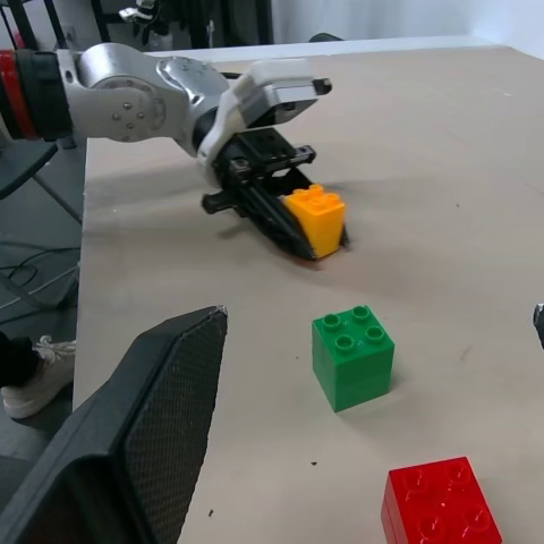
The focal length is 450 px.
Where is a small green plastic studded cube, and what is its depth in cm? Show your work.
Location: (353, 350)
Edges: (338, 314), (369, 399)
Size in pixels = sqrt((369 - 338)^2 + (399 - 314)^2) = 90 px
Real size ≈ 4.5 cm
Depth = focal length * real size / size in pixels = 450 * 4.5 / 90 = 22.5 cm
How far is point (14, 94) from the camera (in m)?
0.28
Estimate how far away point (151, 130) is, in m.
0.33
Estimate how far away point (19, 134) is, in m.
0.29
